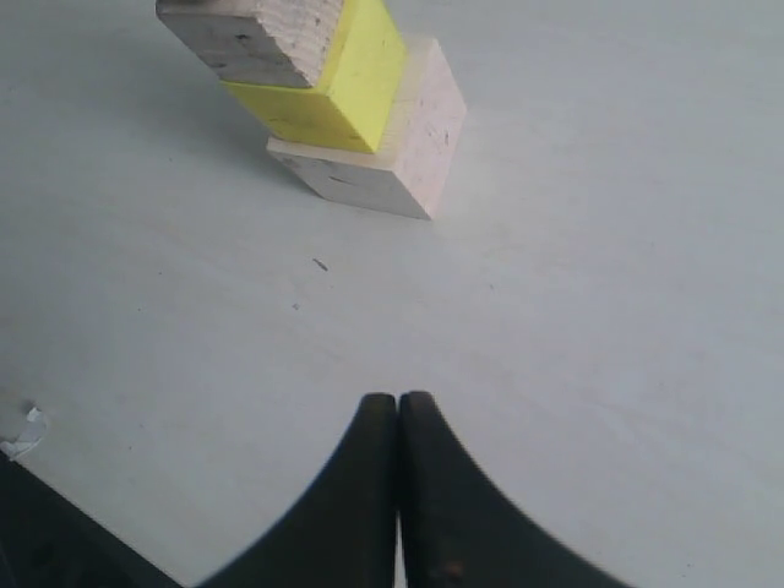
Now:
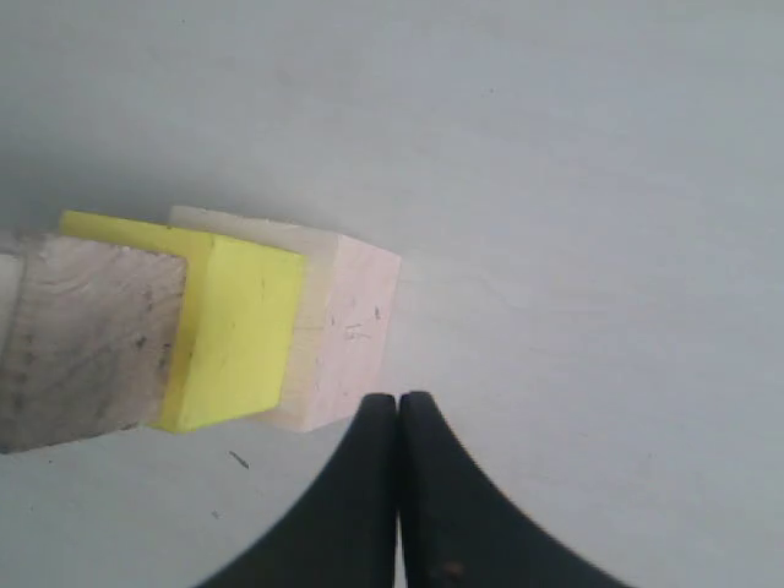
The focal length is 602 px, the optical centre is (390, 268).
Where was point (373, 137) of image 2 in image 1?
[453, 28]
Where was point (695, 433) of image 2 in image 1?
[689, 224]
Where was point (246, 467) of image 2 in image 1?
[326, 270]
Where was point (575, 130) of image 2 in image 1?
[610, 17]
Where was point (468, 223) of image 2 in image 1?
[522, 84]
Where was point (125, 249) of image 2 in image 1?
out of view
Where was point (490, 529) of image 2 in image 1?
on the gripper
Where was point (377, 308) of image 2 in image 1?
[448, 132]
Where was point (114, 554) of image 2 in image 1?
[205, 343]
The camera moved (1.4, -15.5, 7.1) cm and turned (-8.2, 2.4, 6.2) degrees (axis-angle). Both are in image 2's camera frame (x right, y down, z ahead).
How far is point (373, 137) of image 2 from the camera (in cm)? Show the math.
Same point in image 1: (453, 28)
Lens distortion: small
Without the rotation = (453, 28) rotated by (8.2, -2.4, -6.2) degrees = (398, -82)
Shift in y = -82 - 137 = -219 px
Pixels from centre = -82 - 268 = -350 px
Depth = (focal length * move down - pixels from centre * move ahead) / shift = (602 * (-15.5) - (-350) * 7.1) / (-219) = (-9331 - (-2485)) / (-219) = -6846 / (-219) = 31.3 cm
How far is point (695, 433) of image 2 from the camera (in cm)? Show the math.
Same point in image 1: (689, 224)
Lens distortion: small
Without the rotation = (689, 224) rotated by (8.2, -2.4, -6.2) degrees = (654, 107)
Shift in y = 107 - 433 = -326 px
Pixels from centre = 107 - 268 = -161 px
Depth = (focal length * move down - pixels from centre * move ahead) / shift = (602 * (-15.5) - (-161) * 7.1) / (-326) = (-9331 - (-1143.1)) / (-326) = -8187.9 / (-326) = 25.1 cm
